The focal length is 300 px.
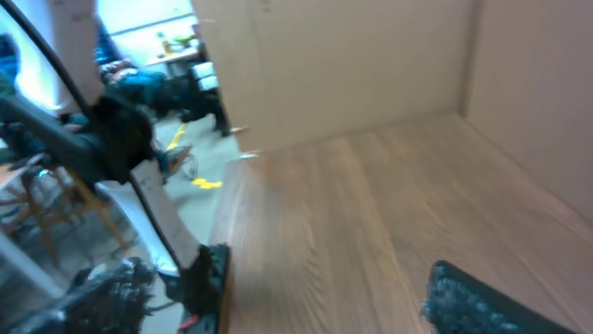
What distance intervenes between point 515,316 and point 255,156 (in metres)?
1.02

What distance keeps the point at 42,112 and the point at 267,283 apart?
0.48m

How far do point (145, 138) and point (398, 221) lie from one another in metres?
0.55

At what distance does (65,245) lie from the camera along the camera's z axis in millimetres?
2171

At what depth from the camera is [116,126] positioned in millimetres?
354

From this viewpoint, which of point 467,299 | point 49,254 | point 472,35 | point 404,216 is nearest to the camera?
point 467,299

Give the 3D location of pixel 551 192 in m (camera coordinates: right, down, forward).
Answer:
(0.571, 0.056, 0.676)

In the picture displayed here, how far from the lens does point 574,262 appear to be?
539 millimetres

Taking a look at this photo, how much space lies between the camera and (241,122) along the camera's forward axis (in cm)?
101.5

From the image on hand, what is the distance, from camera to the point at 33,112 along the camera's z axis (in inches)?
12.70

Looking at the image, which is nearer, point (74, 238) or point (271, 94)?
point (271, 94)

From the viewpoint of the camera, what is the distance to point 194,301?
54.5cm

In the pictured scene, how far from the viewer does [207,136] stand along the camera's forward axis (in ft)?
11.18

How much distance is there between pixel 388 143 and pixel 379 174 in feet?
0.52

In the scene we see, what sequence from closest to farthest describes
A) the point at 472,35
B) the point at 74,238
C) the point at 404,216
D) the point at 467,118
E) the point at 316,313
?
1. the point at 316,313
2. the point at 404,216
3. the point at 472,35
4. the point at 467,118
5. the point at 74,238

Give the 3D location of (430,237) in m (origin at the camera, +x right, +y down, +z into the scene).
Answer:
(0.285, 0.148, 0.643)

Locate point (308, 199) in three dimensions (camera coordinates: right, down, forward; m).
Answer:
(0.033, 0.088, 0.819)

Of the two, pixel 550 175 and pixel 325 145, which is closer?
pixel 550 175

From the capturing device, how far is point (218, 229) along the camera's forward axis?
31.21 inches

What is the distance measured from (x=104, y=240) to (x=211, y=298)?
1.97 m

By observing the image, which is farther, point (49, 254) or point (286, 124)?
point (49, 254)

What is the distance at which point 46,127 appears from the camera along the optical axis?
0.32 meters

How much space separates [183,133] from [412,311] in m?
3.53
